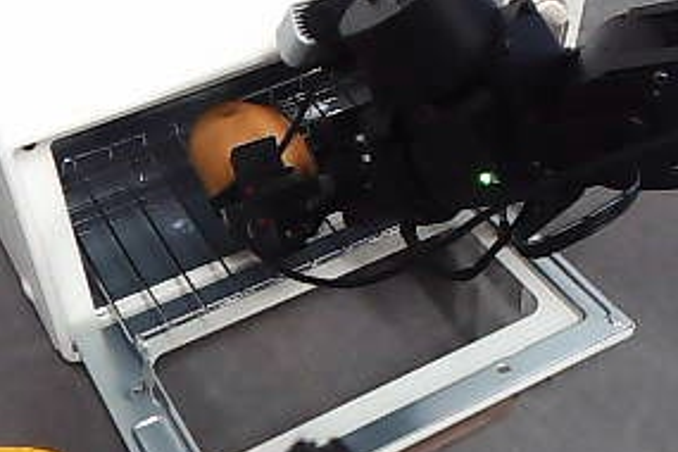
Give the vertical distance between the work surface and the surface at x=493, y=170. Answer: 8.0 in
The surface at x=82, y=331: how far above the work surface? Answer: 1.7 in
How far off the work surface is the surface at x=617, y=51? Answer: 10.5 in
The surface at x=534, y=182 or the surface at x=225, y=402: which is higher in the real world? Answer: The surface at x=534, y=182
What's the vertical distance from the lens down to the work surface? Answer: 21.4 in
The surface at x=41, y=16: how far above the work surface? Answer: 8.1 in
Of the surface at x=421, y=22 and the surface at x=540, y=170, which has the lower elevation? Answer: The surface at x=540, y=170
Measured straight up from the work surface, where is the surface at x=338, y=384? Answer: 0.0 in
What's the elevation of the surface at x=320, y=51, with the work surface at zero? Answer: 8.3 in
